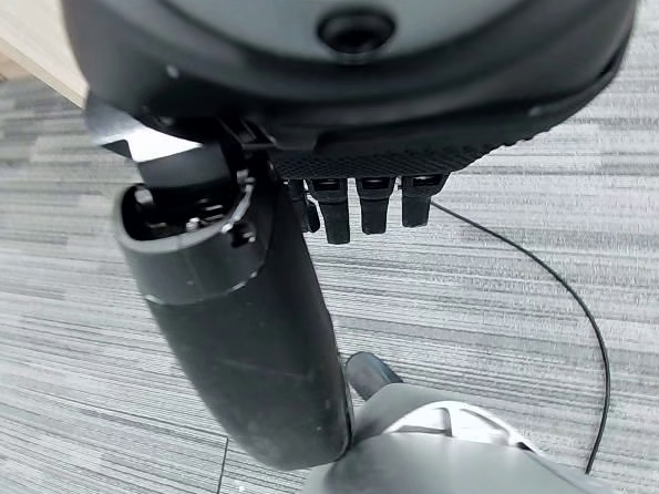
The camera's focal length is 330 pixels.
estimated depth of point x=400, y=286: 23.4in
depth margin point x=445, y=291 over point x=279, y=151: 19.6in
point x=599, y=319 vs point x=300, y=242 farther: point x=599, y=319
point x=555, y=216 → point x=300, y=242 length: 24.0in
Euclidean distance point x=652, y=181 to point x=400, y=286: 16.7in
